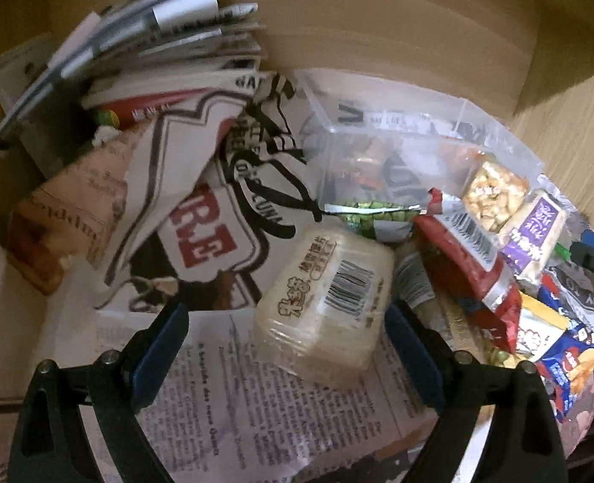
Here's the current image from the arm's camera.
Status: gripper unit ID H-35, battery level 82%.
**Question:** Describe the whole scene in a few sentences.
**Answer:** The view looks down on a wooden surface covered with newspaper-style printed paper, with two dark gripper fingers reaching in from the bottom. A pale wrapped snack sits between the fingers, and colorful snack packets are piled to the right beside a clear plastic container. A stack of papers or booklets is at the upper left.

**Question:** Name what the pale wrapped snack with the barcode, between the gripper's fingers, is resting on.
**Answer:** Printed newspaper-style paper

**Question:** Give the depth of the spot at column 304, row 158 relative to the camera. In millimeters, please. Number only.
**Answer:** 248

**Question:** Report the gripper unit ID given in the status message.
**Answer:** The gripper unit ID is H-35.

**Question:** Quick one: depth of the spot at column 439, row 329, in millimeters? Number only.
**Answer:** 110

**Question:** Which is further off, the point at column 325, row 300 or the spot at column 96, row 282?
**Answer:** spot at column 96, row 282

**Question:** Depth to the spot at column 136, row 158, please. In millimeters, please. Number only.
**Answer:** 166

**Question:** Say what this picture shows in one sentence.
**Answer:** A black two-fingered gripper is positioned around a pale packaged snack with a barcode, with more snack packets and a clear plastic container nearby.

